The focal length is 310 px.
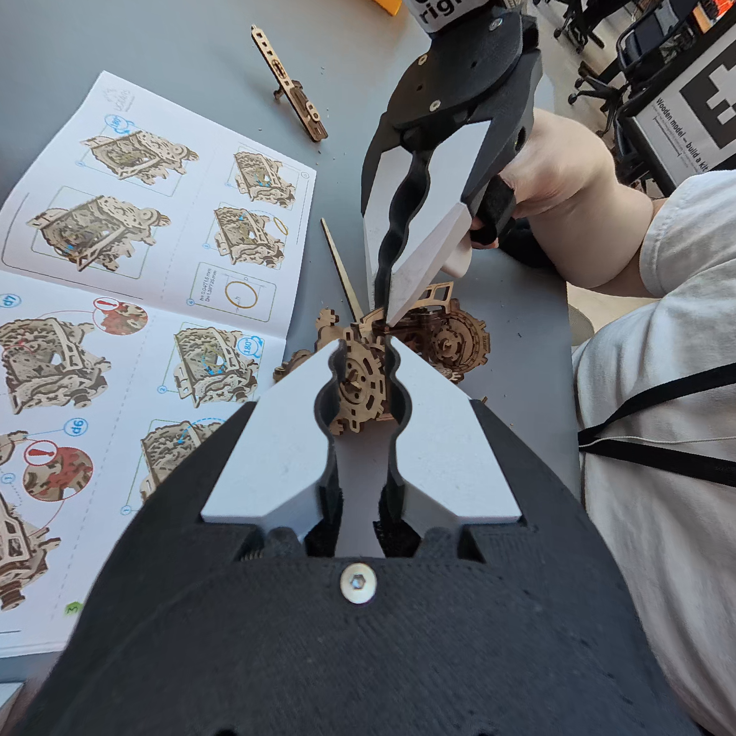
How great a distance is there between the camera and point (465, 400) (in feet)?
0.31

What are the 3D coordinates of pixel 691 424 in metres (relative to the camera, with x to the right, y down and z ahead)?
(0.248, 0.044, 0.237)

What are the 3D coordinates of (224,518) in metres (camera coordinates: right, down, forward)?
(-0.030, 0.031, 0.064)

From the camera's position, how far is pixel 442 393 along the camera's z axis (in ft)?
0.32

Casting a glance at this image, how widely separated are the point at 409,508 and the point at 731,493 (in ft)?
0.92

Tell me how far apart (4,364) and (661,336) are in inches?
17.48

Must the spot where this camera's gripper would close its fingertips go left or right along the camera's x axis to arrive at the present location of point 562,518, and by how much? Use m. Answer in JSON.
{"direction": "right", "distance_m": 0.040}

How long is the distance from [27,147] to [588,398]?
1.523ft

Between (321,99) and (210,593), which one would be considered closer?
(210,593)

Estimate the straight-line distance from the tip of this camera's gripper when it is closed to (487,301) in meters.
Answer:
0.20

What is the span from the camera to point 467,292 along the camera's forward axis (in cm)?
29.3

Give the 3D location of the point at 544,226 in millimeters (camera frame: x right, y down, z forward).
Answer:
(167, -134, 293)

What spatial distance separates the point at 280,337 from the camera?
0.651 ft

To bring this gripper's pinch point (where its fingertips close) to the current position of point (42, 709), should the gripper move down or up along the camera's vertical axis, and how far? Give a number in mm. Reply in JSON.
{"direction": "down", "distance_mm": 60}

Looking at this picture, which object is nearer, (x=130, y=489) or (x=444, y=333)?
(x=130, y=489)

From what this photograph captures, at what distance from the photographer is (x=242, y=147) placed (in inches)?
8.90

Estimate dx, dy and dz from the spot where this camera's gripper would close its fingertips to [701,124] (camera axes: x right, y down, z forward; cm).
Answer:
(64.9, -45.8, 44.7)

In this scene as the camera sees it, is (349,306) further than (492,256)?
No

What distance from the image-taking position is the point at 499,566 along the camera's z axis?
0.06 m

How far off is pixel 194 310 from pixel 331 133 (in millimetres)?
208

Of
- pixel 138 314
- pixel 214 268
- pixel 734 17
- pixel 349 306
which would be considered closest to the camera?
pixel 138 314

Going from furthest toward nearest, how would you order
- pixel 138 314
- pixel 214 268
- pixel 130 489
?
pixel 214 268 → pixel 138 314 → pixel 130 489

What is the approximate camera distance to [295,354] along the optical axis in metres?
0.18

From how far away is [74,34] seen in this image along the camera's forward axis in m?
0.20

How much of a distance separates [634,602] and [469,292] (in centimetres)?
28.2

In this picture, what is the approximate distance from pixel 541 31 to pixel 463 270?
4388 mm

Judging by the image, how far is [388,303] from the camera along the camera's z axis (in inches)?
6.08
